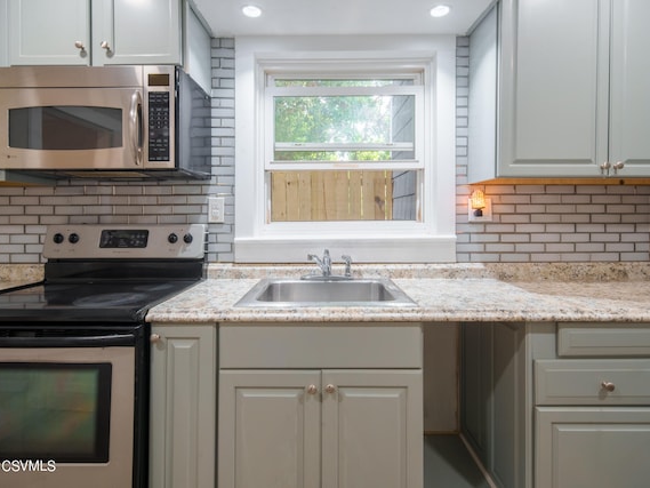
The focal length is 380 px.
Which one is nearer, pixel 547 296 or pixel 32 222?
pixel 547 296

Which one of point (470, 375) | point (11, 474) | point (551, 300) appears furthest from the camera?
point (470, 375)

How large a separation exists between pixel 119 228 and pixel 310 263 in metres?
0.97

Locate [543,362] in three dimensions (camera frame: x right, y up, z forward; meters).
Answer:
(0.74, -0.41, 1.32)

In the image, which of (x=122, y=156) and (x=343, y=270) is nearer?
(x=122, y=156)

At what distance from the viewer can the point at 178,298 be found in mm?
1484

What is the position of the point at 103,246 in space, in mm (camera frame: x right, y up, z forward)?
(-1093, -12, 1880)

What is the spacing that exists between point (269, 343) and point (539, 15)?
1716 mm

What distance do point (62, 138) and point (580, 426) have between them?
88.7 inches

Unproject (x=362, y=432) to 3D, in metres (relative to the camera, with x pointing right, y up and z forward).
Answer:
(0.13, -0.63, 1.29)

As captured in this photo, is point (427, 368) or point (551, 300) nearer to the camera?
point (551, 300)

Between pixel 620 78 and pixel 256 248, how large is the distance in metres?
1.78

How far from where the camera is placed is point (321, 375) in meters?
1.29

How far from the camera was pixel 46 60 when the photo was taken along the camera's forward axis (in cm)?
161

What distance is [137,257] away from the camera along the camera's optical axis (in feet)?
6.17

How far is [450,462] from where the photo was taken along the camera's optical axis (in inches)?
72.8

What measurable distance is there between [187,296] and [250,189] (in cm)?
69

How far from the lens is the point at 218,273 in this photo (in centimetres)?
195

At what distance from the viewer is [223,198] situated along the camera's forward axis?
198 cm

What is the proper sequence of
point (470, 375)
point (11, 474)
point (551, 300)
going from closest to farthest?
point (11, 474)
point (551, 300)
point (470, 375)

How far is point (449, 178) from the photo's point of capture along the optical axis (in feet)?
6.52

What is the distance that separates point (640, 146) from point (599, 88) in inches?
11.9

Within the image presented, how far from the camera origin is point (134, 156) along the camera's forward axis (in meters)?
1.57
